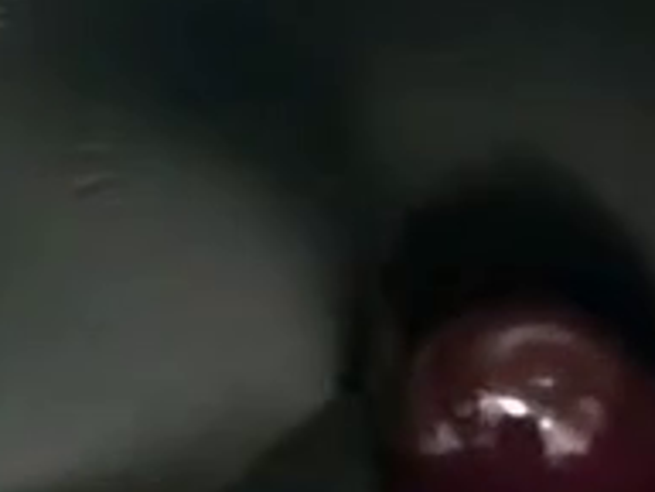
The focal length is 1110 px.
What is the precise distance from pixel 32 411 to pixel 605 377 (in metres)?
0.064

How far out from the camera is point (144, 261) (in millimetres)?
113

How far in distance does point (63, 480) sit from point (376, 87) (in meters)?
0.061

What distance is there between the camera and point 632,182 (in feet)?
0.329

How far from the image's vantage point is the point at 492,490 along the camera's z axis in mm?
93

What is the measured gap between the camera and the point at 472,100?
9.9 centimetres

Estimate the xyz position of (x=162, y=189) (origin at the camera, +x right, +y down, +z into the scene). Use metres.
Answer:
(-0.015, -0.005, 0.108)

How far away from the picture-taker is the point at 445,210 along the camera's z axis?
0.105m

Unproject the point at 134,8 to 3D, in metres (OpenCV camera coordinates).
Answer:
(-0.016, -0.020, 0.099)

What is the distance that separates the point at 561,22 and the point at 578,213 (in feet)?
0.062

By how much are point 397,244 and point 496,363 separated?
18 mm

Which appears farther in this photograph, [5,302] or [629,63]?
[5,302]

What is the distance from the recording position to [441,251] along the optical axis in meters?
0.107

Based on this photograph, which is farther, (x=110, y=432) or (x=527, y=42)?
(x=110, y=432)

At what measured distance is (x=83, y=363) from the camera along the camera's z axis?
0.394ft

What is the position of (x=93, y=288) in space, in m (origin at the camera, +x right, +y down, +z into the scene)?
(-0.023, 0.004, 0.115)

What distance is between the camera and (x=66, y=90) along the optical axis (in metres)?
0.104

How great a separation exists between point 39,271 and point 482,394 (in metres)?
0.048

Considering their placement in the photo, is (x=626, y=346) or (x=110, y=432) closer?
(x=626, y=346)

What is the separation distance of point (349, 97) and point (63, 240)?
33 mm

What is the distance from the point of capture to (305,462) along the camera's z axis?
3.55 inches
